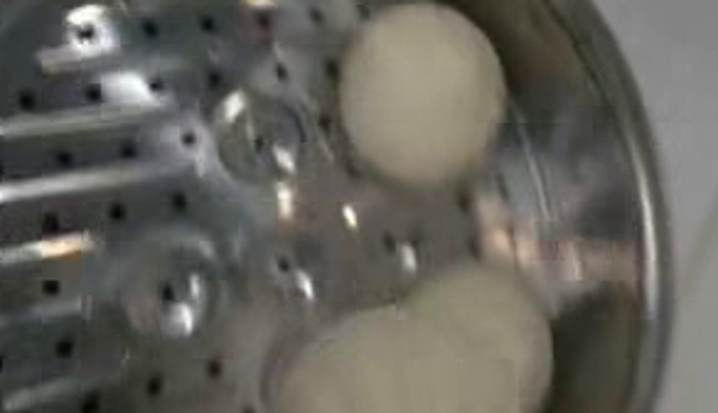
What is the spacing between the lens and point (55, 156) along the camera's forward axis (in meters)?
0.306

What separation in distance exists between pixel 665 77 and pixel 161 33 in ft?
1.512

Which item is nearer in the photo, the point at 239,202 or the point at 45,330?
the point at 45,330

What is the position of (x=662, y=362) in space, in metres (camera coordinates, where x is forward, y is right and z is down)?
(0.343, 0.131, 0.067)

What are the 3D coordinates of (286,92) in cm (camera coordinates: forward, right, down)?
(35.1, -3.1, -4.8)

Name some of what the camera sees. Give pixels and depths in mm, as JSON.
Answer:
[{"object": "bun", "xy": [424, 87], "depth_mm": 324}]

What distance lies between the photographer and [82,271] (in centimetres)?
30.5

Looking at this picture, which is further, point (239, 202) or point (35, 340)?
point (239, 202)

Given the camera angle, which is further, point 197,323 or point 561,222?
point 561,222

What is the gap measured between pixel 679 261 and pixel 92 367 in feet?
1.613

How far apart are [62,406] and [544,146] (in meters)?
0.236

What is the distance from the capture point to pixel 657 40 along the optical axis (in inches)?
25.90

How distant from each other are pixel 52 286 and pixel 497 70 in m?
0.198

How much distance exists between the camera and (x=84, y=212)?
308mm

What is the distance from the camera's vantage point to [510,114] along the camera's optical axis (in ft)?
1.252

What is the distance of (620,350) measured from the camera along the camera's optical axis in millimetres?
352

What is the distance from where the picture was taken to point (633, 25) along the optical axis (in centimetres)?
64.9

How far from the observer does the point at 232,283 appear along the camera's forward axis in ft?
1.086
